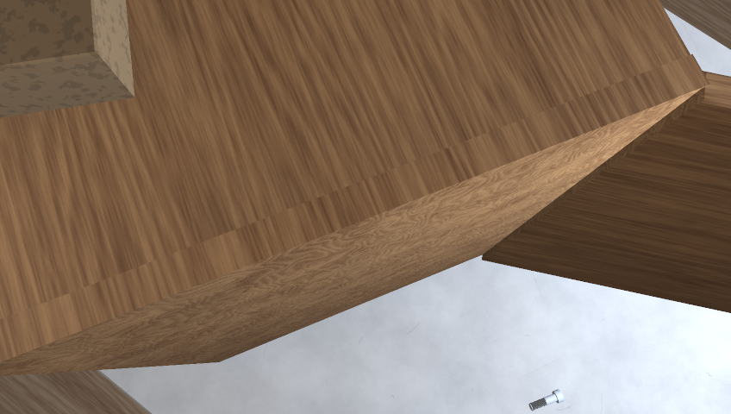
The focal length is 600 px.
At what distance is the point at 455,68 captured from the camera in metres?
0.239

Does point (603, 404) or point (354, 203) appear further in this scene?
point (603, 404)

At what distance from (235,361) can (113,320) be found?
416 millimetres

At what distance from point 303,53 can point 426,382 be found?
0.452 m

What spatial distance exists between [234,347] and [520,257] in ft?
0.928

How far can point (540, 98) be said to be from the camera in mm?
237

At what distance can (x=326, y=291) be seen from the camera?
0.396m

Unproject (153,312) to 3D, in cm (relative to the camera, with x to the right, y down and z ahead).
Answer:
(-8.2, 4.1, 23.2)

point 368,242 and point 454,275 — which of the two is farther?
point 454,275

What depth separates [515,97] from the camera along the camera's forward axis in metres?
0.237

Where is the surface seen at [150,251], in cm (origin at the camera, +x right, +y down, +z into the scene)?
(-7.8, 1.6, 21.9)

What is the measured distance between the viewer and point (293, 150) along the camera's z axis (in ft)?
0.752

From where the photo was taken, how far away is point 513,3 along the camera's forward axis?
247 millimetres

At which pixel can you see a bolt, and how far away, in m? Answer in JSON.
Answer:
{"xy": [547, 400], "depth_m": 0.601}

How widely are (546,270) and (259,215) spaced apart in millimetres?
462

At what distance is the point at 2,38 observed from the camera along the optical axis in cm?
19.8

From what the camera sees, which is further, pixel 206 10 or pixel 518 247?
pixel 518 247

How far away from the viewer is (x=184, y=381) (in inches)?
23.90
